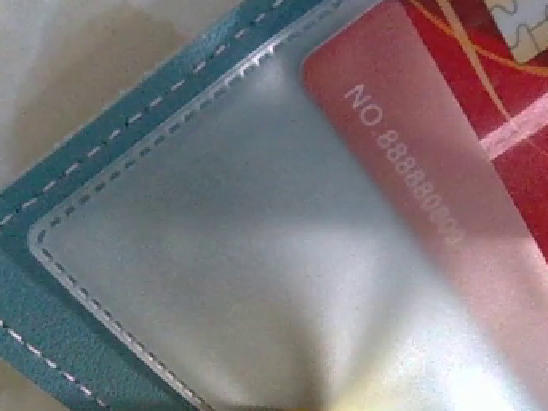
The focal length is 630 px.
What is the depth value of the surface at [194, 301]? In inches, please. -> 3.3
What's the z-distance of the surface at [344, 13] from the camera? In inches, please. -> 3.0
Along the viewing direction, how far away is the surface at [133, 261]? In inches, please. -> 3.2
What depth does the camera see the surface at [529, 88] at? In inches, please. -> 3.1
